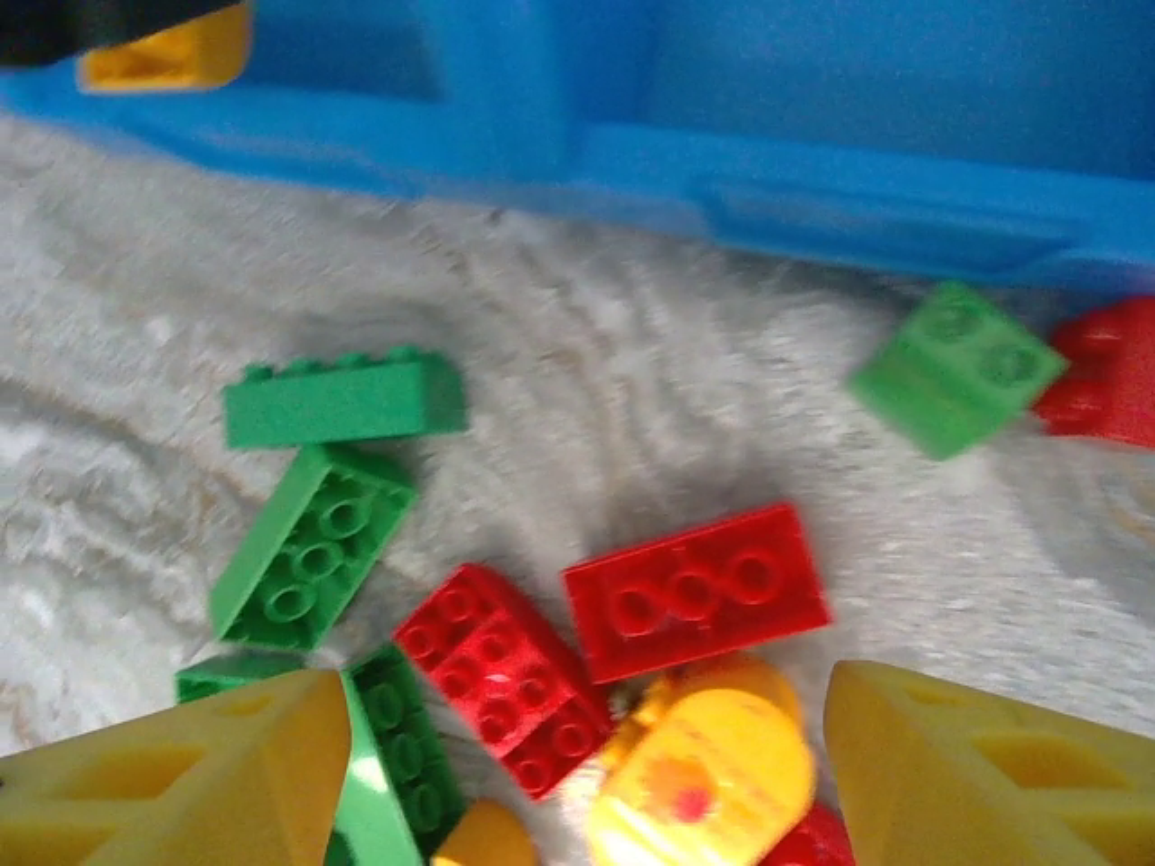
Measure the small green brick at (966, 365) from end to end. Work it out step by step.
Real size ~ 3.7 cm
Endpoints: (901, 431), (1012, 320)
Size in pixels = sqrt((1012 - 901)**2 + (431 - 320)**2) = 157 px
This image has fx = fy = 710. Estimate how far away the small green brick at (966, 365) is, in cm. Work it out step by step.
Distance from the camera = focal length * real size / size in pixels = 710 * 3.7 / 157 = 16.7 cm
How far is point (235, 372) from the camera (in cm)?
24.0
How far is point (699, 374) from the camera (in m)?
0.20
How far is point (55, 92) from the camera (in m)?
0.19
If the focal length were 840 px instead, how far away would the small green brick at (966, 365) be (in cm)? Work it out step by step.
Distance from the camera = focal length * real size / size in pixels = 840 * 3.7 / 157 = 19.8 cm
